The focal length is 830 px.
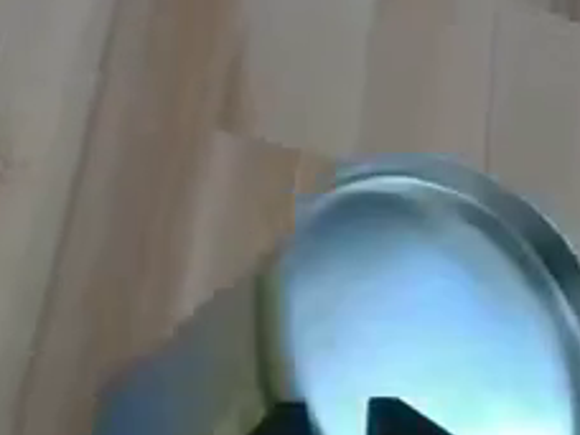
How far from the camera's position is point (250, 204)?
0.236 metres

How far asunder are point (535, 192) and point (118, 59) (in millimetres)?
135

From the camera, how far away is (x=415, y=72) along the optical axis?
0.881 feet

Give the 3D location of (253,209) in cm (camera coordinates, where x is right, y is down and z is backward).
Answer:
(-1.1, -0.2, -23.5)

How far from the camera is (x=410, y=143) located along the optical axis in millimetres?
258

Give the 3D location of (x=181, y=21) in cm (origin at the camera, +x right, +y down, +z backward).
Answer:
(-3.2, -5.8, -25.1)

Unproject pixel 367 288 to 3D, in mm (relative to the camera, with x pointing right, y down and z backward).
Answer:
(12, 11, -124)

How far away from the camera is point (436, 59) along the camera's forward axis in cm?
27.3

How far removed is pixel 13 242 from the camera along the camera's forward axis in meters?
0.213

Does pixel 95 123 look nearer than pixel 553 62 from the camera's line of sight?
Yes

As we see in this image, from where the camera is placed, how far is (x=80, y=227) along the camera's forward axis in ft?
0.720

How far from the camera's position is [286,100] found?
0.252m

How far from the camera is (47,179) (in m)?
0.222

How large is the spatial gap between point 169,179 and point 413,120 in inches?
3.17

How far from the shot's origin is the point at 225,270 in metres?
0.226

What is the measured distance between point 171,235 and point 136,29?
64 mm

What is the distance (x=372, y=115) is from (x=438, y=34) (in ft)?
0.134

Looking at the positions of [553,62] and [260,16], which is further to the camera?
[553,62]

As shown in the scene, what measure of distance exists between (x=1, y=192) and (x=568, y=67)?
0.622 ft

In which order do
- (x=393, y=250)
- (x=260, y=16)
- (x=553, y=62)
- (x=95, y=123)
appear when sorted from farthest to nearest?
1. (x=553, y=62)
2. (x=260, y=16)
3. (x=95, y=123)
4. (x=393, y=250)

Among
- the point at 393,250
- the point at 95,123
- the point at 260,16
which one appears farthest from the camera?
the point at 260,16
